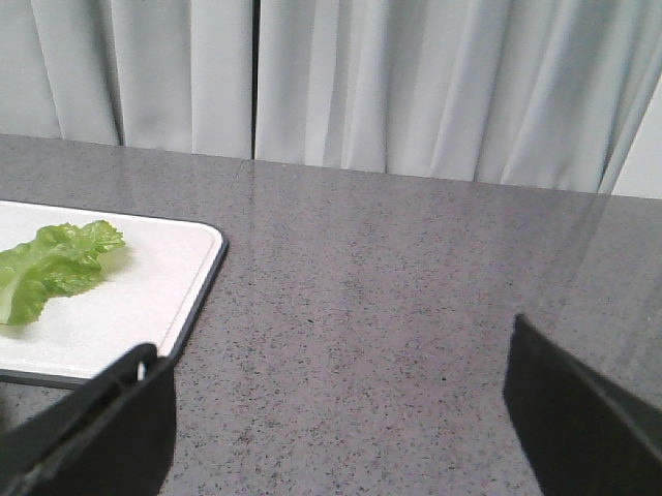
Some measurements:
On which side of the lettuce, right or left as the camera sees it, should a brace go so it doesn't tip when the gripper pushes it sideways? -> Left
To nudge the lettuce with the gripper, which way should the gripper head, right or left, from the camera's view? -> Left
